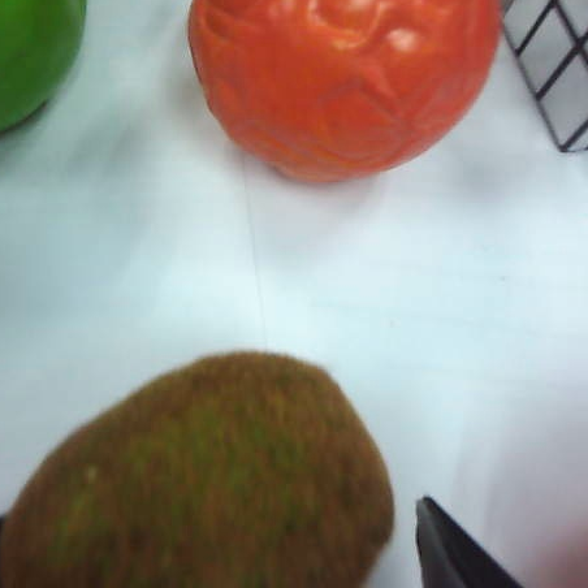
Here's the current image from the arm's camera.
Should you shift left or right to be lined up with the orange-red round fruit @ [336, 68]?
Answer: Right
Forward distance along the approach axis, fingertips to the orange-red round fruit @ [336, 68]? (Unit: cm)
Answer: 6.8 centimeters
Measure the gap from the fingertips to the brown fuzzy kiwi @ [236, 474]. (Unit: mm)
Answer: 13 millimeters
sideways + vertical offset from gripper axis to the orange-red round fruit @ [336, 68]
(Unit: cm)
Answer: 2.8 centimeters right, then 5.3 centimeters up
